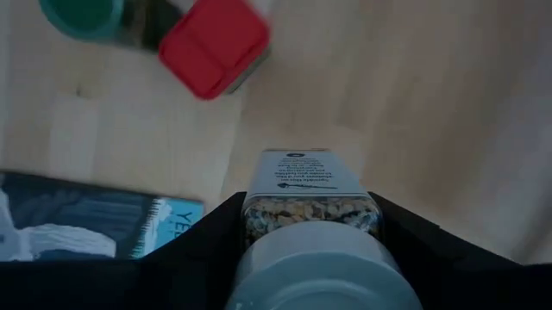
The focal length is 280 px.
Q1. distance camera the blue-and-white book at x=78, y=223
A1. 0.286 metres

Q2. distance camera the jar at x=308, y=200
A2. 0.085 metres

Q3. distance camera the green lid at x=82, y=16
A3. 0.148 metres

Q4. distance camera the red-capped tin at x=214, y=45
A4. 0.173 metres

